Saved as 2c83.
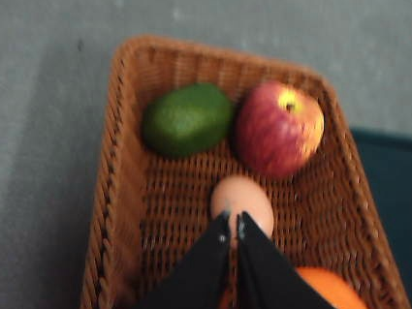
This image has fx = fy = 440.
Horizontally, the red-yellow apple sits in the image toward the right.
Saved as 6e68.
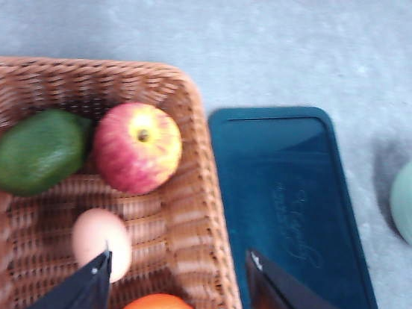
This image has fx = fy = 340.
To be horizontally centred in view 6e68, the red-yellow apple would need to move right.
